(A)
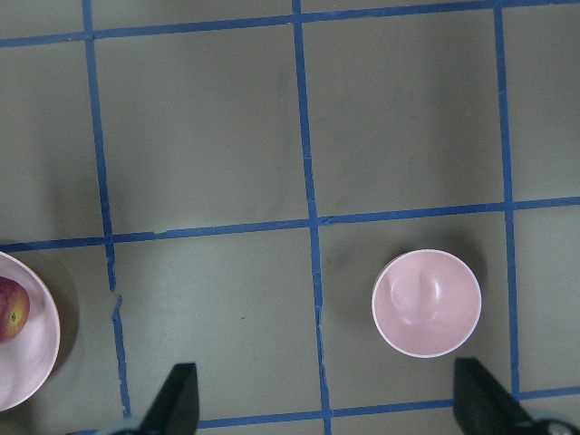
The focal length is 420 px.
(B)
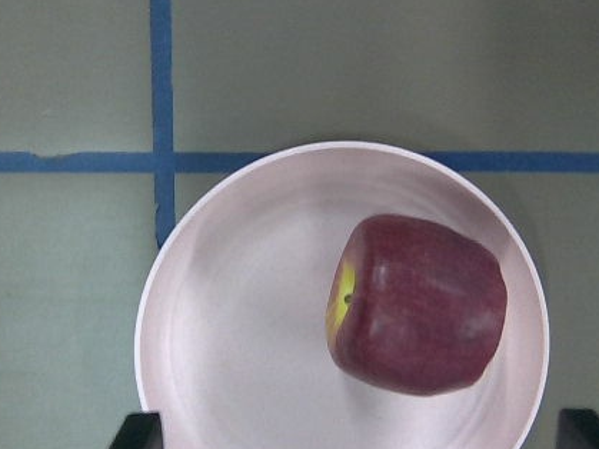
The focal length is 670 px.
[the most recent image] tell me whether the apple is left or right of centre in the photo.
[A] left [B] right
B
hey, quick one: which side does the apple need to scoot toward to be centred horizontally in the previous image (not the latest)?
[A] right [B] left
A
